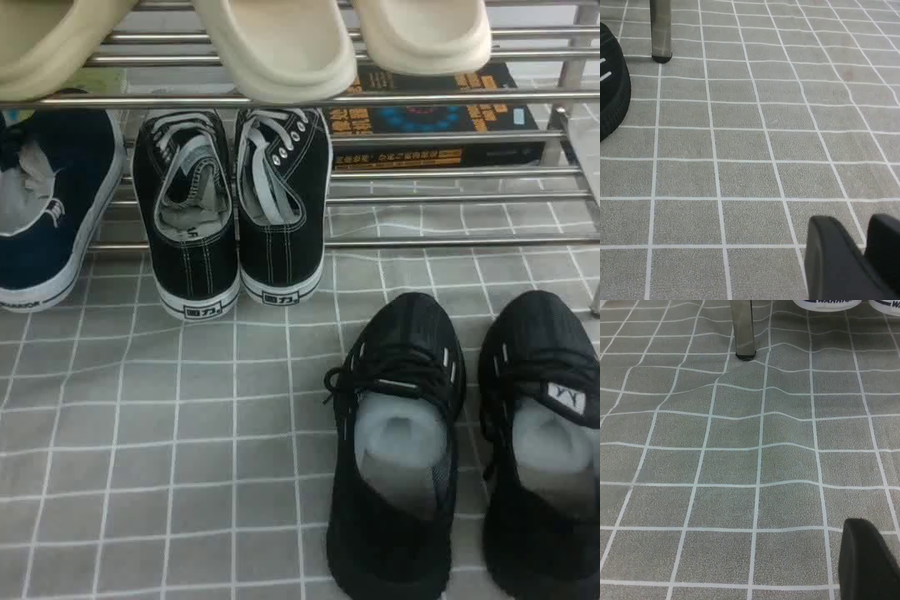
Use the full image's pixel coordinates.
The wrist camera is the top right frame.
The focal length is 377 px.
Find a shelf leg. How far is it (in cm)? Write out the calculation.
Pixel: (660, 29)
Opposite edges: (651, 31), (671, 31)
Apparent span = 671 - 651 = 20 px
Actual span ≈ 2.2 cm
Distance = focal length · actual span / apparent span = 377 · 2.2 / 20 = 41.5 cm
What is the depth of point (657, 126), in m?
0.346
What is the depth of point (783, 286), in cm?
23.6
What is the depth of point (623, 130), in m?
0.340
